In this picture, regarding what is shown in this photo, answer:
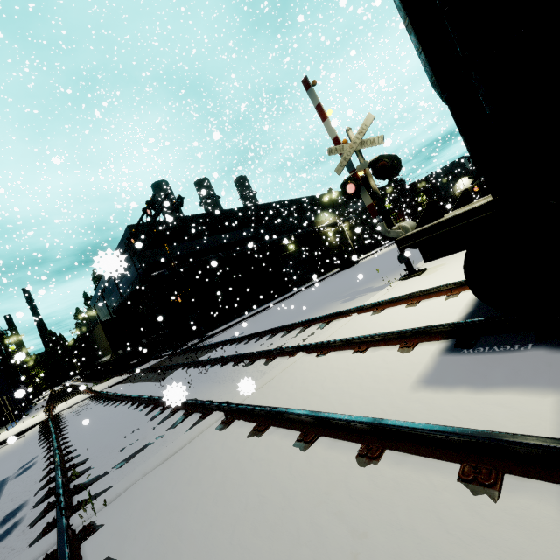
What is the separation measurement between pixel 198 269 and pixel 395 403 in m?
23.7

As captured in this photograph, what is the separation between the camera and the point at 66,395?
2392 cm

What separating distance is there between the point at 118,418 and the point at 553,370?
359 inches

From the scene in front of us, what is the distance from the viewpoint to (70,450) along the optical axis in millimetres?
6379

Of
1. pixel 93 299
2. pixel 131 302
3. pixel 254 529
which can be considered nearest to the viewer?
pixel 254 529

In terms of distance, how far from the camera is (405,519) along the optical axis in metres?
1.61

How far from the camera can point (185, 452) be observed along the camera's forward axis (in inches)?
144

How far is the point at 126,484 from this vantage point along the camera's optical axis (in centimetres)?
342

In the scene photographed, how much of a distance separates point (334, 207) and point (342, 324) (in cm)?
3927

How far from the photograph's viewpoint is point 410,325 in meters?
4.59

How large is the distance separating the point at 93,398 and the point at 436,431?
1723 centimetres

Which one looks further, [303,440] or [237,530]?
[303,440]

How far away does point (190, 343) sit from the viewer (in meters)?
21.7

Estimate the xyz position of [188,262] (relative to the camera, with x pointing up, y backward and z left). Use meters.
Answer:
(1.65, -25.83, 8.43)

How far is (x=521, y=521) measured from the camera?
1.36 metres

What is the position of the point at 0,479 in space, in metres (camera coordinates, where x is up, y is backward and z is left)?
(-5.40, -7.60, 7.59)

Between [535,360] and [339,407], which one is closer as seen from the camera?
[535,360]

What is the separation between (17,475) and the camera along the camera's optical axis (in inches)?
269

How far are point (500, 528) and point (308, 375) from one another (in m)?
3.11

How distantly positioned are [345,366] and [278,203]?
32.8m

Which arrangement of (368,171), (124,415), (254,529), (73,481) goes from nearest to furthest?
(254,529) → (73,481) → (124,415) → (368,171)

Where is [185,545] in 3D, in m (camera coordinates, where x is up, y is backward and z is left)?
(-2.01, -2.12, 0.71)

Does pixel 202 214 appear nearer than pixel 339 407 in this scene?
No
